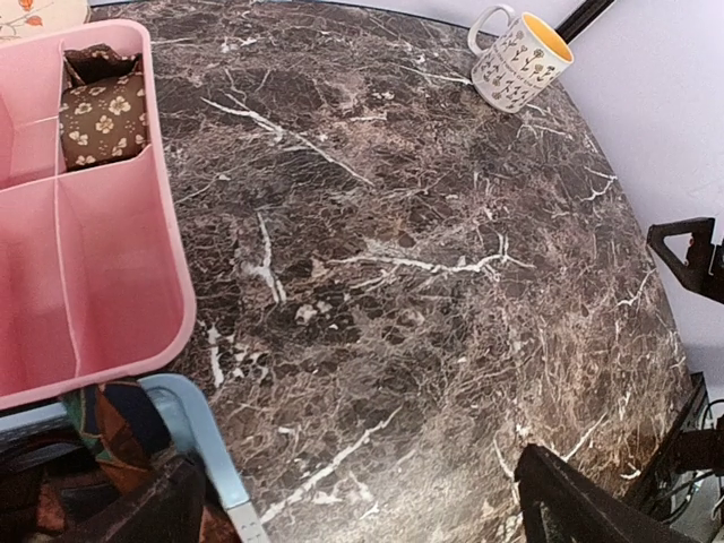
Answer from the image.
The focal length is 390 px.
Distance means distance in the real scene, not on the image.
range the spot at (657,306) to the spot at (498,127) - 38.9 cm
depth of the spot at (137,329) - 21.9 cm
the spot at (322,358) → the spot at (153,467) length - 15.5 cm
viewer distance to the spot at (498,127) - 44.8 cm
